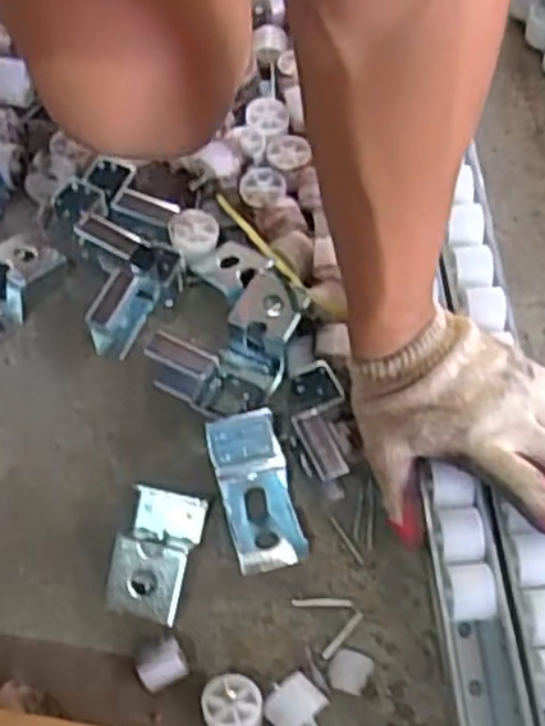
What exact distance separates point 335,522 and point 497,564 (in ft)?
0.356

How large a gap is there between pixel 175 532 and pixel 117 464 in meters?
0.072

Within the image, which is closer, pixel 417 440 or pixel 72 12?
pixel 72 12

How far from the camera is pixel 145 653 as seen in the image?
1.572 feet

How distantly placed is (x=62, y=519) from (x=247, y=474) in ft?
0.424

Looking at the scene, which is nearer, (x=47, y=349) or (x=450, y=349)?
(x=450, y=349)

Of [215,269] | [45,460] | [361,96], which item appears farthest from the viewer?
[215,269]

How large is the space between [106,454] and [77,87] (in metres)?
0.235

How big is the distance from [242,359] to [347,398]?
0.312 feet

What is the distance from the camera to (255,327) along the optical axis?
1.921ft

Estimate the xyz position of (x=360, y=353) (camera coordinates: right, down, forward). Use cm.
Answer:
(5.4, -0.4, 51.9)

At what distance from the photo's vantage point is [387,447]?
519 mm

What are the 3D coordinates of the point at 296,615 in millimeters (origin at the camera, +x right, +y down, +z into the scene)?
(15, 162, 513)

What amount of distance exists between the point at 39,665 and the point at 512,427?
329 millimetres

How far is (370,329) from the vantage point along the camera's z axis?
1.613 ft

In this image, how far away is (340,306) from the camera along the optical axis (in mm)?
601

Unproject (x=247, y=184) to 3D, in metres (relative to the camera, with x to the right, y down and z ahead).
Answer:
(-0.020, -0.134, 0.667)

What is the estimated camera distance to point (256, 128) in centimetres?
69.4

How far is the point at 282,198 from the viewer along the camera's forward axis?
65.5 cm

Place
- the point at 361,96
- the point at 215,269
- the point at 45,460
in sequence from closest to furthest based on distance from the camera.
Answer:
the point at 361,96 → the point at 45,460 → the point at 215,269

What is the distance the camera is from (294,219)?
64.0 cm

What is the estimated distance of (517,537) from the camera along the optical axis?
504mm

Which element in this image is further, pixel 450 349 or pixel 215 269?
pixel 215 269
